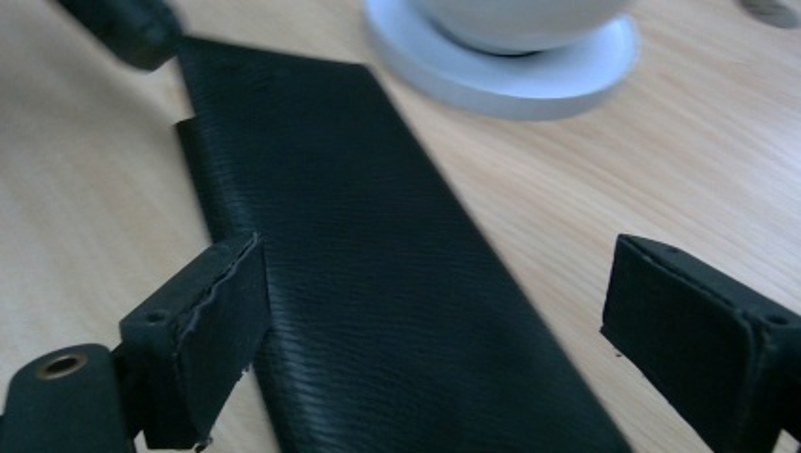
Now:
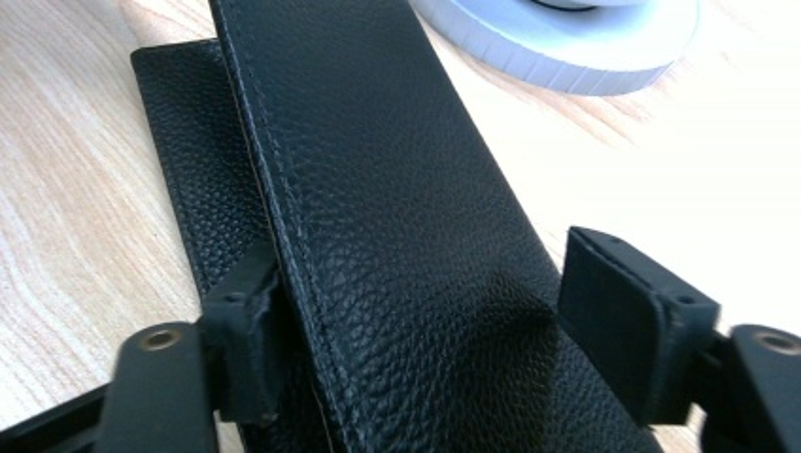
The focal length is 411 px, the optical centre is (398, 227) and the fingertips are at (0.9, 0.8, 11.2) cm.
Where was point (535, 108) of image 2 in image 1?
[495, 136]
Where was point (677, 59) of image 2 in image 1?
[617, 83]
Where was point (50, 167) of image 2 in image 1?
[119, 209]
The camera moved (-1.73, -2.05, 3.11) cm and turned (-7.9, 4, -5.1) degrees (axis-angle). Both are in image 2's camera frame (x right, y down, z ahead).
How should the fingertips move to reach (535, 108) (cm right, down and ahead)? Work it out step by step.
Same point in image 1: (495, 136)
Lens distortion: small
Without the rotation = (495, 136) rotated by (7.9, -4, 5.1) degrees = (479, 84)
Disparity in x = 479 - 535 = -56 px
Pixels from centre = 479 - 398 = 81 px
Depth = (focal length * move right - pixels from centre * move ahead) / disparity = (411 * (-1.73) - 81 * 3.11) / (-56) = (-711.03 - 251.91) / (-56) = -962.94 / (-56) = 17.2 cm
Right of the camera = (x - centre x) * depth / focal length = (535 - 398) * 17.2 / 411 = 5.7 cm
Down from the camera = (y - centre y) * depth / focal length = (108 - 227) * 17.2 / 411 = -5.0 cm
Offset = (right, down, depth) - fingertips = (5.7, -5.0, 17.2) - (0.9, 0.8, 11.2) = (4.8, -5.8, 6.0) cm
Between the fingers? no
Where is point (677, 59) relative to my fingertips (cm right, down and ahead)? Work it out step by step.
Same point in image 1: (617, 83)
Lens distortion: small
Without the rotation = (617, 83) rotated by (7.9, -4, 5.1) degrees = (607, 42)
Disparity in x = 607 - 677 = -70 px
Pixels from centre = 607 - 398 = 209 px
Depth = (focal length * move right - pixels from centre * move ahead) / disparity = (411 * (-1.73) - 209 * 3.11) / (-70) = (-711.03 - 649.99) / (-70) = -1361.02 / (-70) = 19.4 cm
Right of the camera = (x - centre x) * depth / focal length = (677 - 398) * 19.4 / 411 = 13.2 cm
Down from the camera = (y - centre y) * depth / focal length = (59 - 227) * 19.4 / 411 = -7.9 cm
Offset = (right, down, depth) - fingertips = (13.2, -7.9, 19.4) - (0.9, 0.8, 11.2) = (12.3, -8.7, 8.2) cm
Between the fingers? no
